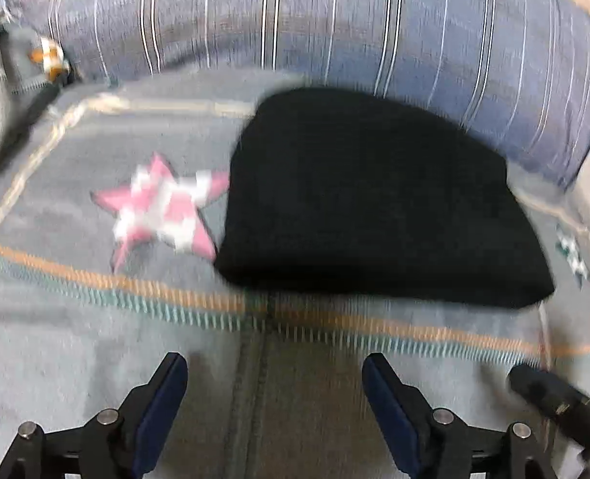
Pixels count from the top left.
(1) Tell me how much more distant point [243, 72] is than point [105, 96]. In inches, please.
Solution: 2.7 inches
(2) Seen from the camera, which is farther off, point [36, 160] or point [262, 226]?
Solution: Point [36, 160]
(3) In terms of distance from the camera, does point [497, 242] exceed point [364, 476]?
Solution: Yes
